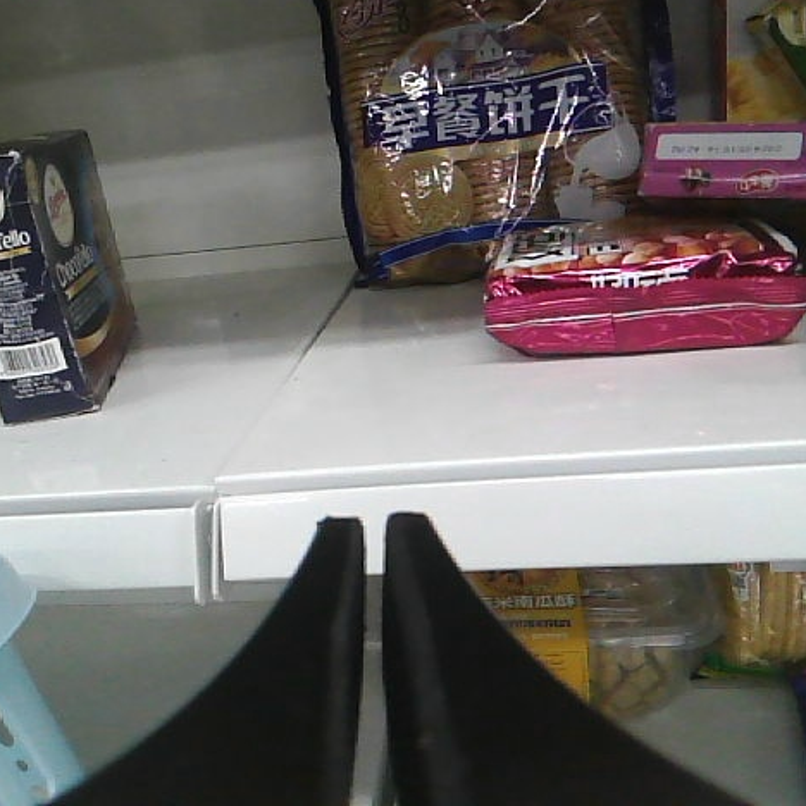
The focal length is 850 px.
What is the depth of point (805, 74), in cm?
45.0
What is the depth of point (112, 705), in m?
0.664
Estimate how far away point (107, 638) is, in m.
0.744
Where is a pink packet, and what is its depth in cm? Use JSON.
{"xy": [646, 281], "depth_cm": 33.6}
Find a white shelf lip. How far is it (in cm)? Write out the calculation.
Pixel: (541, 507)
Endpoints: (568, 478), (573, 565)
Apparent size = √((573 - 568)² + (565 - 478)²) = 87 px
Actual size ≈ 2.7 cm
Depth = focal length × actual size / apparent size = 850 × 2.7 / 87 = 26.4 cm
